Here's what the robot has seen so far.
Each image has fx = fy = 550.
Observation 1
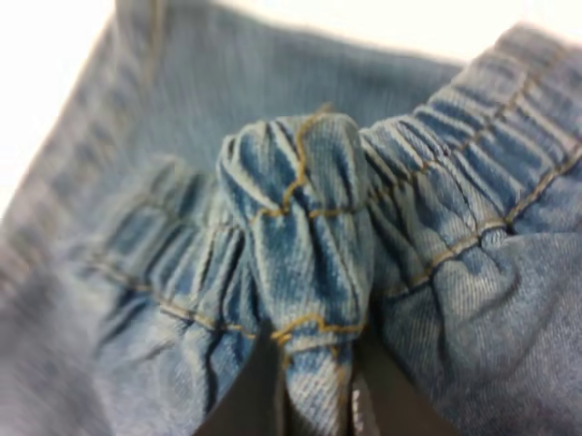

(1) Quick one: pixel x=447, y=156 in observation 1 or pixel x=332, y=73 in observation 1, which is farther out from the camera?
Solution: I think pixel x=332, y=73 in observation 1.
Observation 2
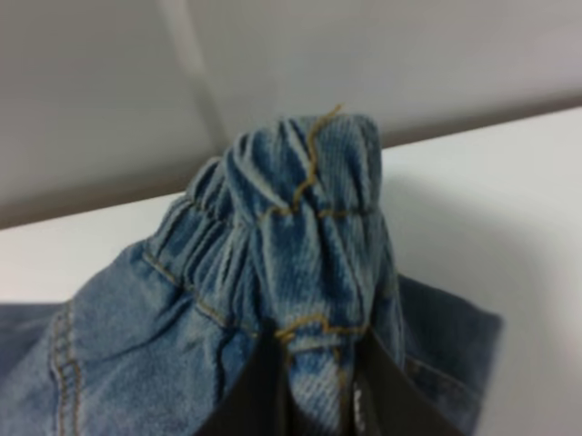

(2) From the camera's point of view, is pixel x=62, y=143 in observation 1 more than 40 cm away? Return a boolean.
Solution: False
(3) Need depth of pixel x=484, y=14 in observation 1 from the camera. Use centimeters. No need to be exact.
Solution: It's about 21 cm away.
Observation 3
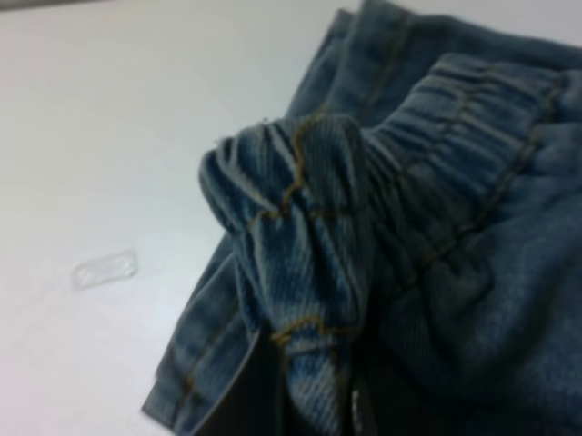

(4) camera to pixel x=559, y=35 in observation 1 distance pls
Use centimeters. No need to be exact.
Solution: I'd say 19 cm.
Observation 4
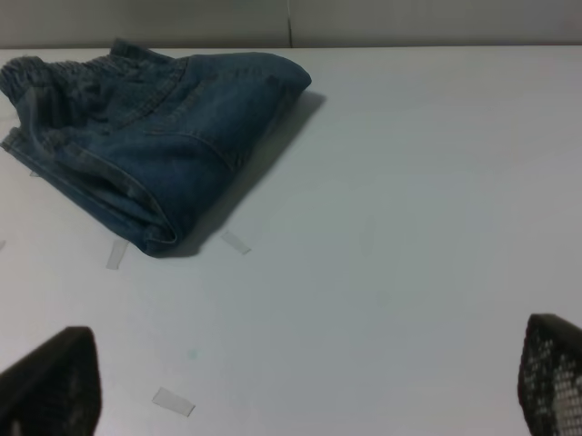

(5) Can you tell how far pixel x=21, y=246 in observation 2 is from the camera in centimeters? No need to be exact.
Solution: It's roughly 30 cm from the lens.
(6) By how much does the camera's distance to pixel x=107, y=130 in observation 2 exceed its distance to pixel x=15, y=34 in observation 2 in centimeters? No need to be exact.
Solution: 5 cm.
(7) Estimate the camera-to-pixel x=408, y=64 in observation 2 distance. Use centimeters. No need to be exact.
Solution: It's about 26 cm away.
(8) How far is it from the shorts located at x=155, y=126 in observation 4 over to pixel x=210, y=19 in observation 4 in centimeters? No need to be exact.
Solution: I get 24 cm.
